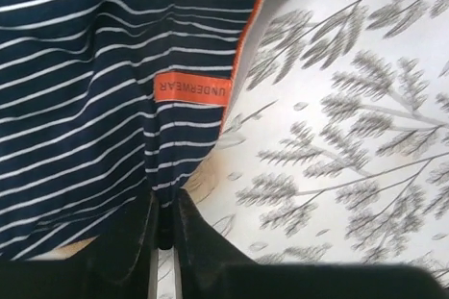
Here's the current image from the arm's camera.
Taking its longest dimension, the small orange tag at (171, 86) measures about 1.1 inches.
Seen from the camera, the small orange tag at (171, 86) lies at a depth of 5.2 inches.
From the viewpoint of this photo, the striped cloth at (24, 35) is 4.9 inches away.
